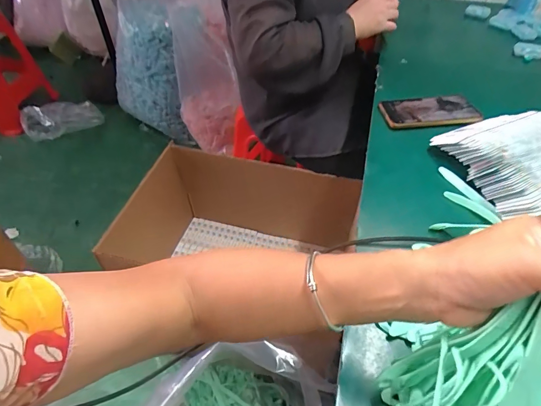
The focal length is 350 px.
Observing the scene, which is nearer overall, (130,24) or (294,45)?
(294,45)

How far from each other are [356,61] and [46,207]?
144.6 cm

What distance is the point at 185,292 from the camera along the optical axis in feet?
0.948

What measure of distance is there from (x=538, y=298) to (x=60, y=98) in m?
2.565

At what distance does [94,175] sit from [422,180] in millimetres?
1351

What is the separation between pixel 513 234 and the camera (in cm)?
21.7

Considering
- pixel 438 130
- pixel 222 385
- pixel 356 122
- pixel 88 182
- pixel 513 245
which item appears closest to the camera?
pixel 513 245

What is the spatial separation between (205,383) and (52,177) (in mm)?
1236

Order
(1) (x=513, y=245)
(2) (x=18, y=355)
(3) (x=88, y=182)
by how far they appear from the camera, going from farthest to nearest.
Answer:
(3) (x=88, y=182) > (1) (x=513, y=245) > (2) (x=18, y=355)

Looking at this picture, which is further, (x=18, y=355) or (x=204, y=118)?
(x=204, y=118)

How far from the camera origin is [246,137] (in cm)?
106.4

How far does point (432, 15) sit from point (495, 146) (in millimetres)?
615

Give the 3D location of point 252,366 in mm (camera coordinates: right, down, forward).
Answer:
(-45, 421, 915)

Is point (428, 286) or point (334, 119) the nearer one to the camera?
point (428, 286)

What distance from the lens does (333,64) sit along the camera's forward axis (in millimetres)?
730

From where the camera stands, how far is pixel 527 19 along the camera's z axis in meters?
0.825

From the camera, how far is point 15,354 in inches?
7.28

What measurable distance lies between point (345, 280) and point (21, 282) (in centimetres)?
20.7

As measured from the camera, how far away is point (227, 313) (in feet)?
0.944

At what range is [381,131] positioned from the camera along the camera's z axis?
584 mm

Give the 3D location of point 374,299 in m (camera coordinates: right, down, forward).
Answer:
(0.073, 0.067, 0.247)

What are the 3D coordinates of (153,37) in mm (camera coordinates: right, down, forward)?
(-525, -745, 1601)

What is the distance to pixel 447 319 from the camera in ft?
0.773
